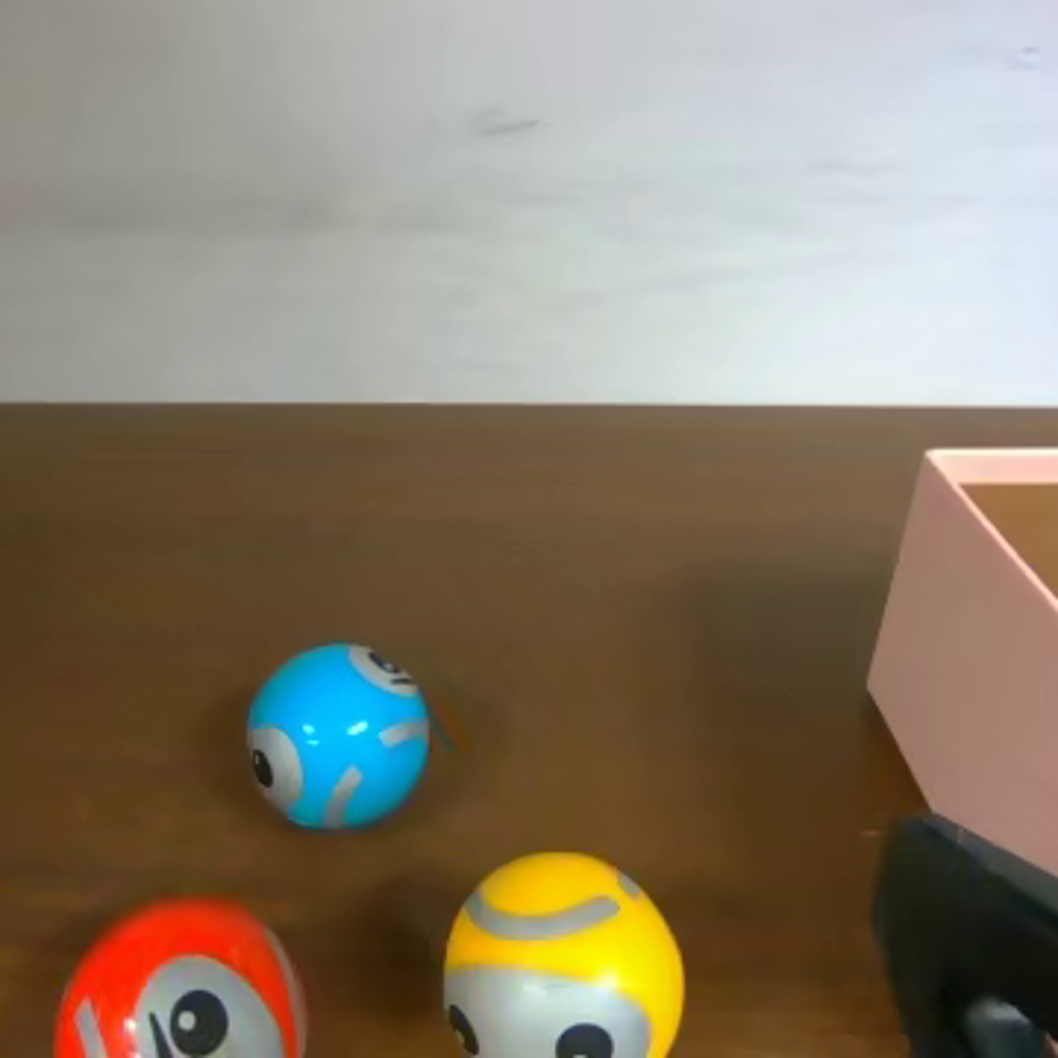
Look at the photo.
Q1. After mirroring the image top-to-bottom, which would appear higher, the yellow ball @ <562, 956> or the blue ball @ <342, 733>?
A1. The yellow ball.

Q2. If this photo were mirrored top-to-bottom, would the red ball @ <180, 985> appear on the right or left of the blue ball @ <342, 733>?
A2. Left.

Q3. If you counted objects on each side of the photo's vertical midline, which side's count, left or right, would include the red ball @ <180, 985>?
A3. Left.

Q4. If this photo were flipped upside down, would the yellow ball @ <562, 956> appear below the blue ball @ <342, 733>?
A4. No.

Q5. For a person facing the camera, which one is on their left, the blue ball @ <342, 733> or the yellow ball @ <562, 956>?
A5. The yellow ball.

